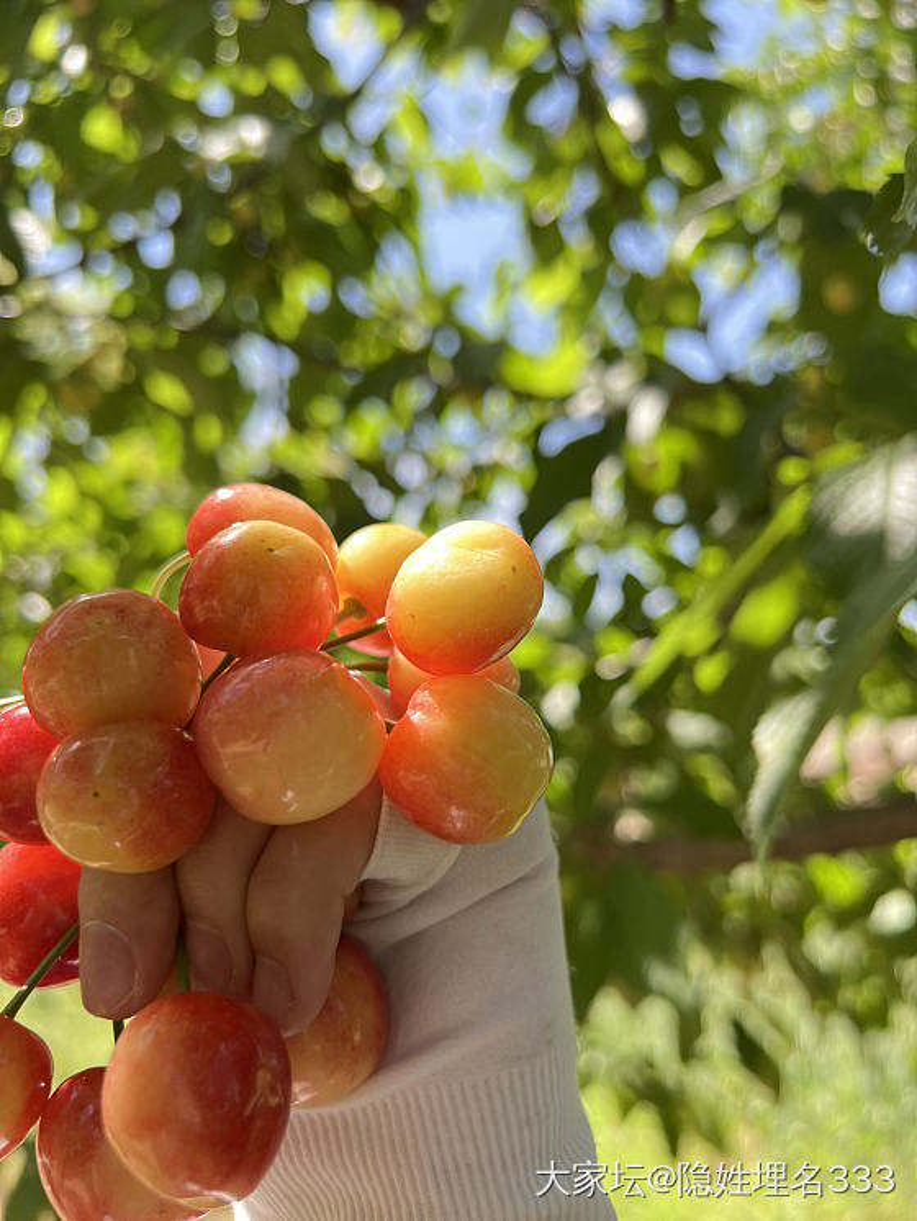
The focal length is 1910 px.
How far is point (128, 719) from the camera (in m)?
0.24
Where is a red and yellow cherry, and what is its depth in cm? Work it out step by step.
Position in the image: (198, 1095)
Opposite edges: (194, 1198), (202, 992)
Apparent span = sqrt((202 - 194)^2 + (1198 - 992)^2) = 206 px
Actual span: about 2.5 cm
Depth = focal length * actual span / apparent span = 1910 * 2.5 / 206 = 23.2 cm
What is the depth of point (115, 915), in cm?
24.3
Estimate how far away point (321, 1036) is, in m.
0.27
